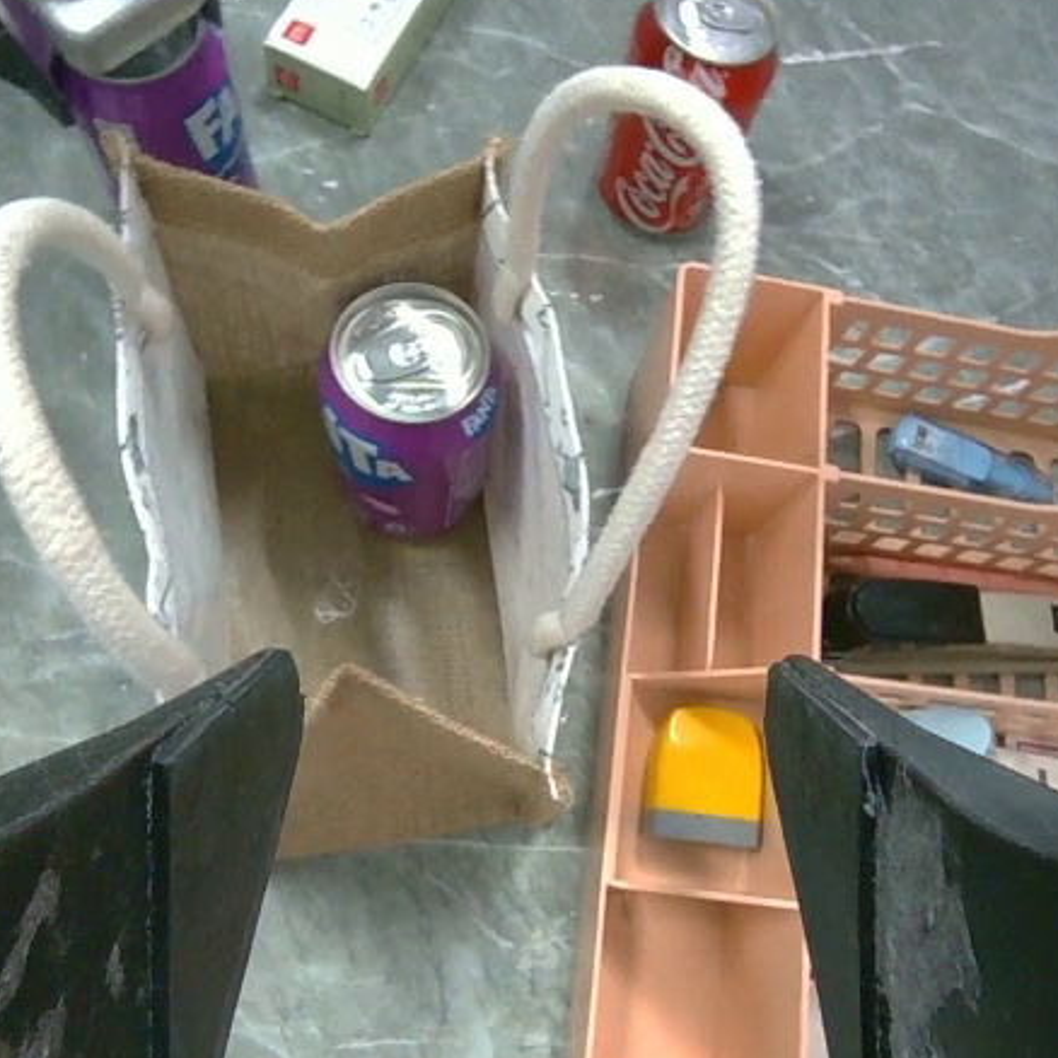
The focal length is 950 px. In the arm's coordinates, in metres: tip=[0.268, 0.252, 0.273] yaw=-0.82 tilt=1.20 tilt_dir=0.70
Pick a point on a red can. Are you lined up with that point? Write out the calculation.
Red can: at (708, 32)
Where the gripper would land, going straight down: (496, 744)
Offset right in the image ≈ 0.080 m
Offset up in the image ≈ 0.297 m
Image right, in the arm's axes = (cos(yaw), sin(yaw)) = (cos(-0.82), sin(-0.82)) = (0.682, -0.731)
Image up, in the arm's axes = (-sin(yaw), cos(yaw)) = (0.731, 0.682)
Move = offset right * image right + offset up * image up = 0.080 * (0.682, -0.731) + 0.297 * (0.731, 0.682) = (0.272, 0.144) m
Target = tip + move = (0.268, 0.252) + (0.272, 0.144) = (0.540, 0.396) m
Length of the move = sqrt(0.272^2 + 0.144^2) = 0.308 m
Lined up (within 0.02 m)? 0.308 >= 0.02, so no
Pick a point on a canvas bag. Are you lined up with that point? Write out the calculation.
Canvas bag: at (436, 648)
Where the gripper would land, going straight down: (496, 744)
Offset right in the image ≈ -0.017 m
Offset up in the image ≈ 0.058 m
Image right, in the arm's axes = (cos(yaw), sin(yaw)) = (cos(-0.82), sin(-0.82)) = (0.682, -0.731)
Image up, in the arm's axes = (-sin(yaw), cos(yaw)) = (0.731, 0.682)
Move = offset right * image right + offset up * image up = -0.017 * (0.682, -0.731) + 0.058 * (0.731, 0.682) = (0.031, 0.052) m
Target = tip + move = (0.268, 0.252) + (0.031, 0.052) = (0.299, 0.304) m
Length of the move = sqrt(0.031^2 + 0.052^2) = 0.061 m
Lined up (within 0.02 m)? 0.061 >= 0.02, so no
